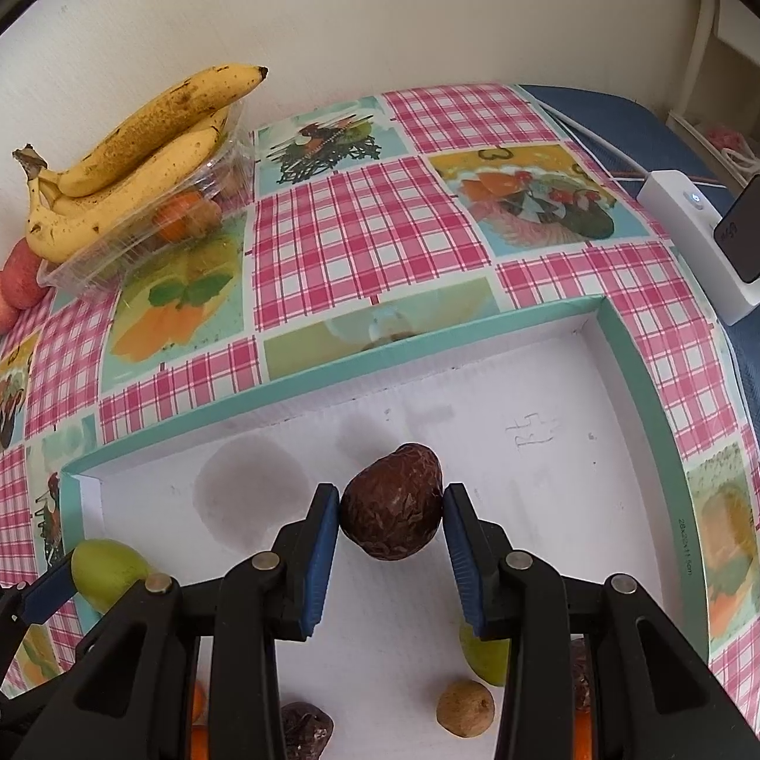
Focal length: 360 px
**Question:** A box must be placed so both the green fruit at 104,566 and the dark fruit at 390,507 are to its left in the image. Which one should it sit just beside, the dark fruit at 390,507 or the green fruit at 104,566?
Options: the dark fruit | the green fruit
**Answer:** the dark fruit

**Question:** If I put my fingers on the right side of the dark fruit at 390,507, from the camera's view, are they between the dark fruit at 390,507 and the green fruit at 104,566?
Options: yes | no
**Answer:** no

